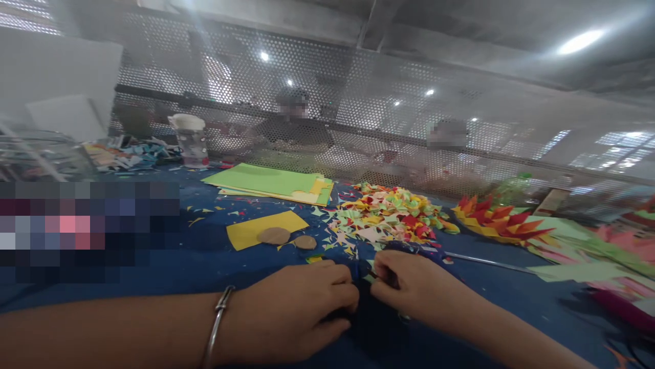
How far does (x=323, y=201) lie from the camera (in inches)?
18.00

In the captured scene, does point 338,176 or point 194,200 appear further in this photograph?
point 338,176

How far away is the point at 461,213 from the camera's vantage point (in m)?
0.505

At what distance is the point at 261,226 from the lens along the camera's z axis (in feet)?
1.040

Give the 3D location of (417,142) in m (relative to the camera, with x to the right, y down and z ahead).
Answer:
(0.816, -0.498, 1.434)

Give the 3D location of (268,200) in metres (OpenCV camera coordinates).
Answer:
(-0.149, 0.054, 0.418)

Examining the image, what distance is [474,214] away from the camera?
548 millimetres

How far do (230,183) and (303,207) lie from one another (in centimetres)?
23.3

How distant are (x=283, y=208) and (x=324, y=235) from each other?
0.445 ft

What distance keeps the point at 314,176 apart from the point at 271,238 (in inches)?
14.65

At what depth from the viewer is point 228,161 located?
2.108 feet

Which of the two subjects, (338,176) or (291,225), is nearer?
(291,225)

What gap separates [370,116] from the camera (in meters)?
1.359

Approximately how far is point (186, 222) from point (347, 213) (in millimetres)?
330

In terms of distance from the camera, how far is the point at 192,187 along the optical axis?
407mm

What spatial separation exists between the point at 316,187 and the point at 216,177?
301mm

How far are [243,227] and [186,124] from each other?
44.3 centimetres

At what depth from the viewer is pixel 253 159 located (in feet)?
2.220

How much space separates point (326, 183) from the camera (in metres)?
0.573

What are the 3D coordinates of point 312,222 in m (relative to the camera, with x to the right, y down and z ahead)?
(-0.029, 0.111, 0.362)
